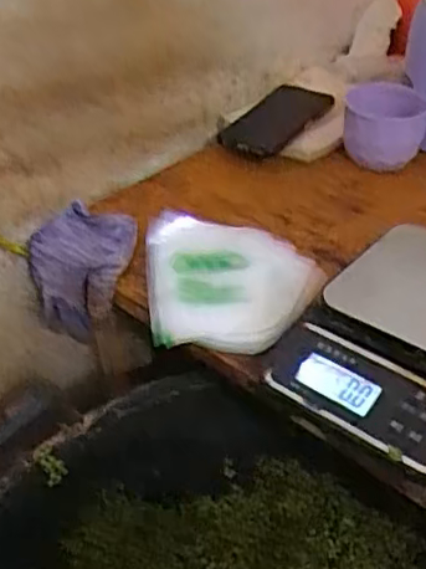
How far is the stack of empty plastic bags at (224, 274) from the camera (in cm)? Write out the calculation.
Opposite edges: (146, 278), (325, 278)
True size ≈ 14.9 cm
Size in the image = 325 - 146 = 179 px
Focal length ≈ 730 px
Depth = focal length * true size / size in the image = 730 * 14.9 / 179 = 60.8 cm
